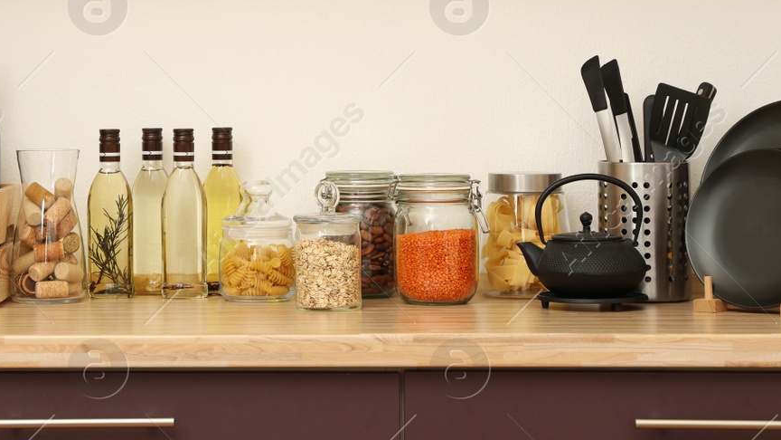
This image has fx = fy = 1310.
(1) wondering how long the stainless steel utensil holder is
Solution: 0.20 meters.
(2) How far does the oil bottle with rosemary sprig near (110, 223) extend at its longest?
Solution: 0.25 meters.
(3) To grasp the oil bottle with rosemary sprig near (110, 223), what opening width is needed?
Solution: 0.06 meters.
(4) Edge to edge, how wide is the stainless steel utensil holder?
Solution: 0.13 meters.
(5) What's the z-distance of the oil bottle with rosemary sprig near (110, 223) from the camera?
Solution: 1.94 meters.
(6) Depth to the stainless steel utensil holder, please.
Solution: 1.85 meters.
